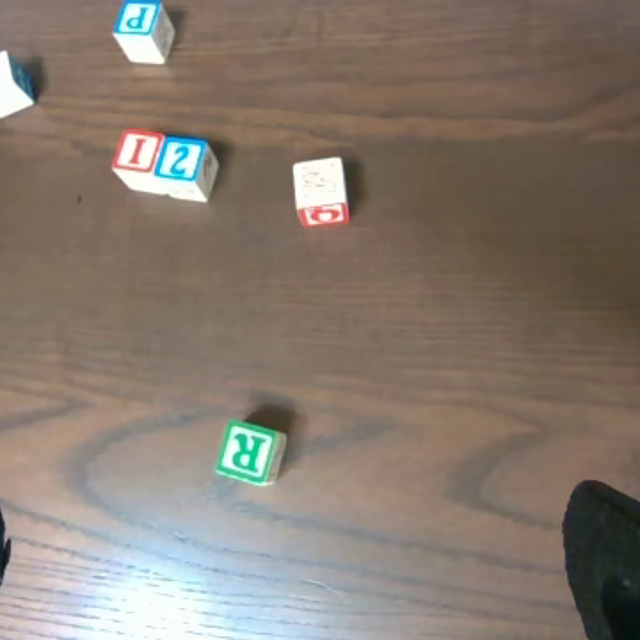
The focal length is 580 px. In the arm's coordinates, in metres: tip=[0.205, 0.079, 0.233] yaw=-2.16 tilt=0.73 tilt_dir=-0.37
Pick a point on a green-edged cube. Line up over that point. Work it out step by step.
Green-edged cube: at (251, 454)
Spot straight below the gripper: (362, 497)
Error right in the image ≈ -0.057 m
Error up in the image ≈ 0.022 m
Image right, in the arm's axes = (cos(yaw), sin(yaw)) = (cos(-2.16), sin(-2.16)) = (-0.556, -0.831)
Image up, in the arm's axes = (-sin(yaw), cos(yaw)) = (0.831, -0.556)
Move = error right · image right + error up · image up = -0.057 · (-0.556, -0.831) + 0.022 · (0.831, -0.556) = (0.050, 0.035) m
Goal = tip + move = (0.205, 0.079) + (0.050, 0.035) = (0.255, 0.114) m
Distance to move = √(0.050² + 0.035²) = 0.061 m
Lined up before moving (within 0.02 m)? 0.061 ≥ 0.02, so no
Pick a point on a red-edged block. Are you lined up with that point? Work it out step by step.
Red-edged block: at (329, 214)
Spot straight below the gripper: (362, 497)
Error right in the image ≈ -0.013 m
Error up in the image ≈ 0.165 m
Image right, in the arm's axes = (cos(yaw), sin(yaw)) = (cos(-2.16), sin(-2.16)) = (-0.556, -0.831)
Image up, in the arm's axes = (-sin(yaw), cos(yaw)) = (0.831, -0.556)
Move = error right · image right + error up · image up = -0.013 · (-0.556, -0.831) + 0.165 · (0.831, -0.556) = (0.144, -0.081) m
Goal = tip + move = (0.205, 0.079) + (0.144, -0.081) = (0.349, -0.002) m
Distance to move = √(0.144² + (-0.081)²) = 0.165 m
Lined up (within 0.02 m)? 0.165 ≥ 0.02, so no
